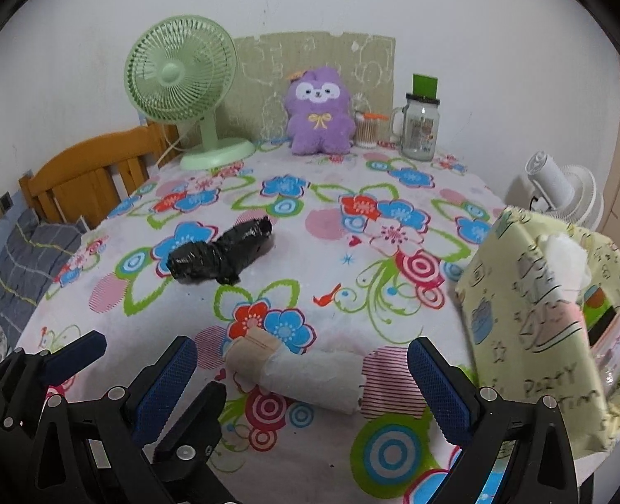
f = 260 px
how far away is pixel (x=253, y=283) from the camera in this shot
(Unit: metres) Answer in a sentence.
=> The z-distance from the camera to pixel (x=253, y=283) is 0.225 meters.
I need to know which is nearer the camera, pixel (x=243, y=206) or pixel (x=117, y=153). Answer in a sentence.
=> Checking pixel (x=243, y=206) against pixel (x=117, y=153), the one with less depth is pixel (x=243, y=206).
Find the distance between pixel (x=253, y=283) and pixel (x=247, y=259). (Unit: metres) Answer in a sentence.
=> From pixel (x=253, y=283) to pixel (x=247, y=259) it is 0.024 meters.
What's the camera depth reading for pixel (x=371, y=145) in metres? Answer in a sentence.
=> Looking through the camera, pixel (x=371, y=145) is about 0.536 meters away.
